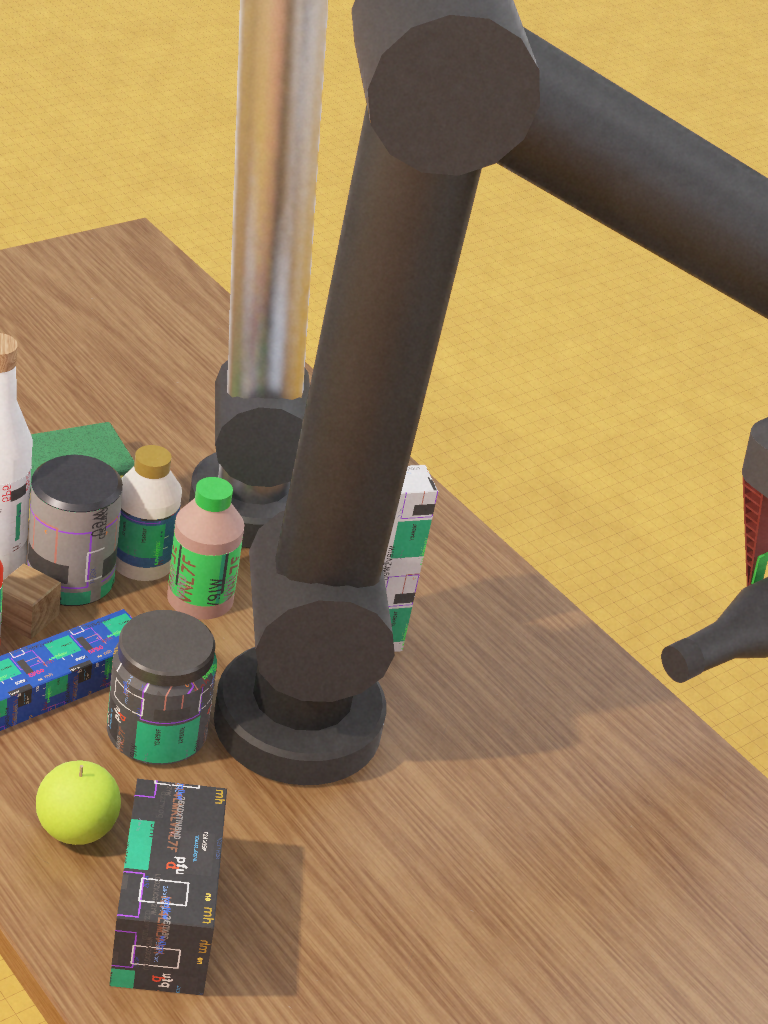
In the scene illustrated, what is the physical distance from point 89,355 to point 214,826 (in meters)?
0.690

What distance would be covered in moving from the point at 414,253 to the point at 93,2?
3303mm

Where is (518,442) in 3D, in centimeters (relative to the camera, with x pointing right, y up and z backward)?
(22.9, 11.8, -312.5)

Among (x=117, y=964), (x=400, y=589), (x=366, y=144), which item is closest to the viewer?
(x=366, y=144)

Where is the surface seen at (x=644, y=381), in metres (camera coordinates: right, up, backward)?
(0.474, 0.237, -3.339)

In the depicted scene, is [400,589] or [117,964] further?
[400,589]

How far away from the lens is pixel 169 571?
1.595 metres

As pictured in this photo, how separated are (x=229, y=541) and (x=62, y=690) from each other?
18.5 cm

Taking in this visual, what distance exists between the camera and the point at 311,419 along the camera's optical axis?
1269 mm

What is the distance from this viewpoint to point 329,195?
3.695 m

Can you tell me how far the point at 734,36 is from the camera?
4.682m

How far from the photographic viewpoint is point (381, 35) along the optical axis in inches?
42.21

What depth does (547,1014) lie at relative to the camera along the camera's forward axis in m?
1.293

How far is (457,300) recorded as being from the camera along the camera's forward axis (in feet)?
11.339

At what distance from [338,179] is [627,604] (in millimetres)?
1320

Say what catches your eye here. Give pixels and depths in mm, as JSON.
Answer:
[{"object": "box", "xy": [169, 888], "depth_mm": 1233}, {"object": "block", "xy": [29, 601], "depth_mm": 1483}]

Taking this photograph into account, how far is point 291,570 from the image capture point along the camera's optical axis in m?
1.338

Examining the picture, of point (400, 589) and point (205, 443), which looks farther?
point (205, 443)
